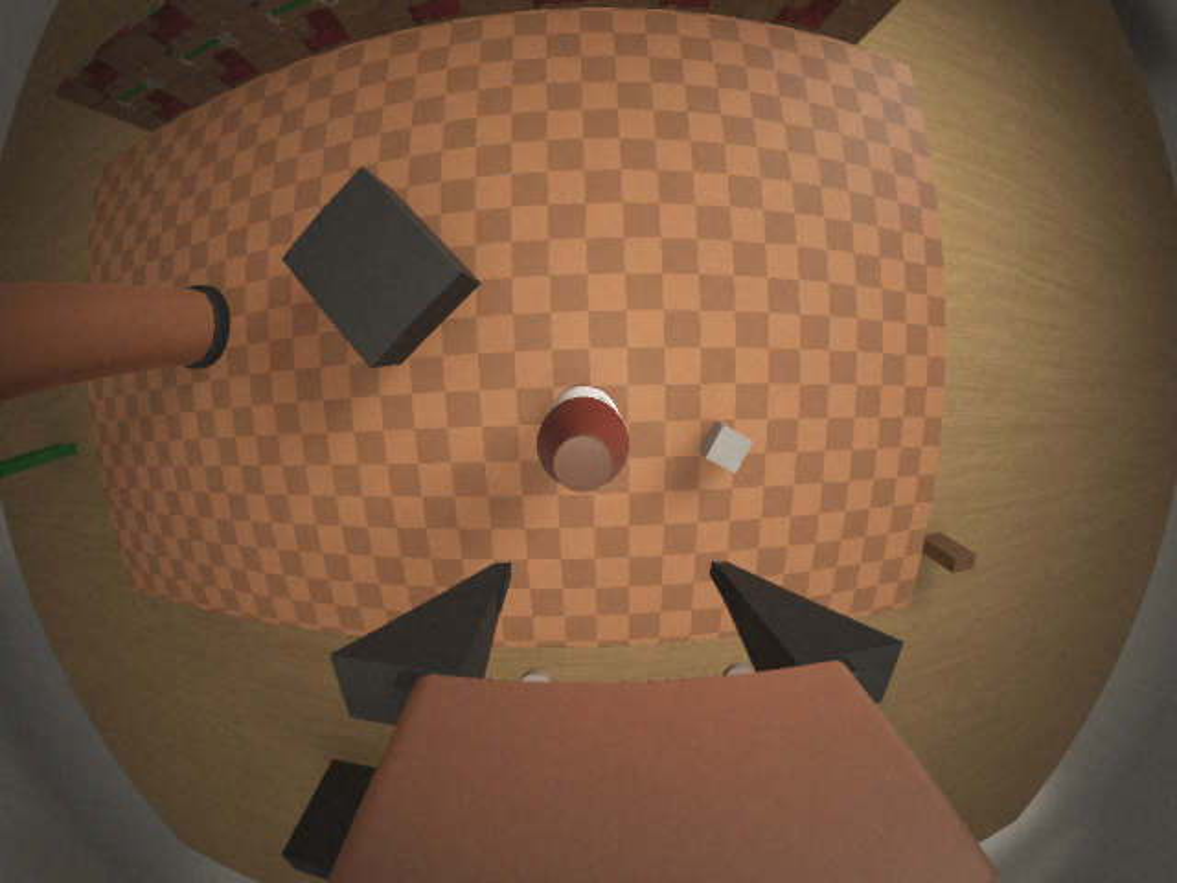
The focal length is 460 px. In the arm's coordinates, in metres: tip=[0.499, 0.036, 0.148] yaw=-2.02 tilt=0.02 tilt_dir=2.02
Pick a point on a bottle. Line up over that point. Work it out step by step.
Bottle: pixel (583, 451)
Going straight down, the gripper lands at: (601, 476)
Gap right in the picture ~ -0.010 m
Gap up in the picture ~ 0.013 m
Picture right, in the arm's axes = (cos(yaw), sin(yaw)) = (cos(-2.02), sin(-2.02)) = (-0.434, -0.901)
Picture up, in the arm's axes = (-sin(yaw), cos(yaw)) = (0.901, -0.434)
Move = gap right * picture right + gap up * picture up = -0.010 * (-0.434, -0.901) + 0.013 * (0.901, -0.434) = (0.016, 0.003) m
Goal = tip + move = (0.499, 0.036) + (0.016, 0.003) = (0.515, 0.039) m
Distance to move = sqrt(0.016**2 + 0.003**2) = 0.016 m
Lined up before moving (within 0.02 m)? 0.016 < 0.02, so yes
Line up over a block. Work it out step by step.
Block: pixel (725, 446)
Going straight down, the gripper lands at: (601, 476)
Gap right in the picture ~ 0.107 m
Gap up in the picture ~ -0.010 m, after correcting for the viewing angle (in raw pixels, the point is above the landing spot)
Picture right, in the arm's axes = (cos(yaw), sin(yaw)) = (cos(-2.02), sin(-2.02)) = (-0.434, -0.901)
Picture up, in the arm's axes = (-sin(yaw), cos(yaw)) = (0.901, -0.434)
Move = gap right * picture right + gap up * picture up = 0.107 * (-0.434, -0.901) + (-0.010) * (0.901, -0.434) = (-0.055, -0.092) m
Goal = tip + move = (0.499, 0.036) + (-0.055, -0.092) = (0.444, -0.056) m
Distance to move = sqrt((-0.055)**2 + (-0.092)**2) = 0.107 m
Lined up before moving (within 0.02 m)? 0.107 >= 0.02, so no
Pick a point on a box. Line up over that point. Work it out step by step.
Box: pixel (377, 271)
Going straight down, the gripper lands at: (601, 476)
Gap right in the picture ~ -0.165 m
Gap up in the picture ~ 0.126 m
Picture right, in the arm's axes = (cos(yaw), sin(yaw)) = (cos(-2.02), sin(-2.02)) = (-0.434, -0.901)
Picture up, in the arm's axes = (-sin(yaw), cos(yaw)) = (0.901, -0.434)
Move = gap right * picture right + gap up * picture up = -0.165 * (-0.434, -0.901) + 0.126 * (0.901, -0.434) = (0.185, 0.094) m
Goal = tip + move = (0.499, 0.036) + (0.185, 0.094) = (0.684, 0.130) m
Distance to move = sqrt(0.185**2 + 0.094**2) = 0.208 m
Lined up before moving (within 0.02 m)? 0.208 >= 0.02, so no
